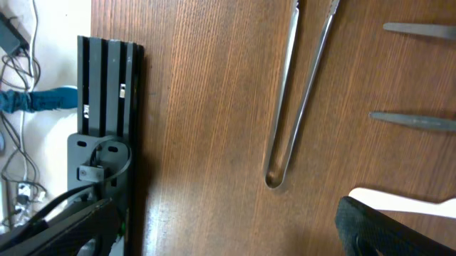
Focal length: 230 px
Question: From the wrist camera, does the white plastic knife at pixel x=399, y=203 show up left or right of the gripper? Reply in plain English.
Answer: Right, judging by the image.

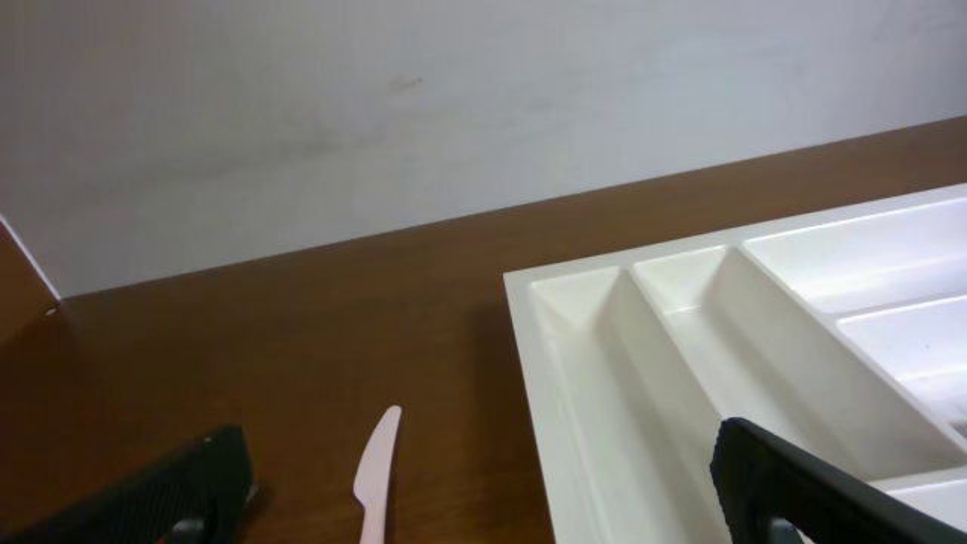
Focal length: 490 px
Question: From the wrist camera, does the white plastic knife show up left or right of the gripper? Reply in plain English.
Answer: Left, judging by the image.

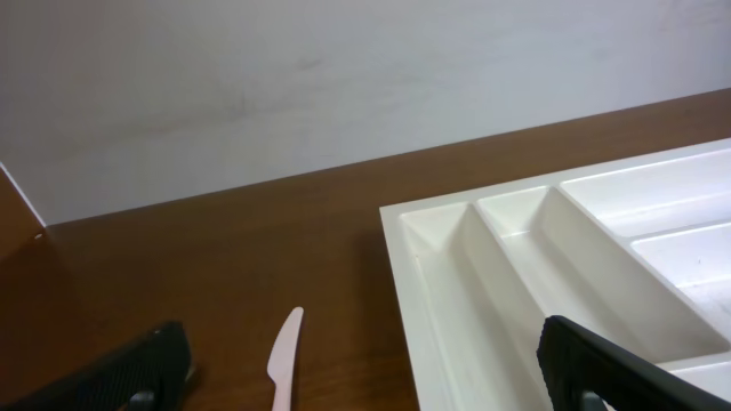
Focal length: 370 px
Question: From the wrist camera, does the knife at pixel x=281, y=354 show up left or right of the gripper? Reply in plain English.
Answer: Left, judging by the image.

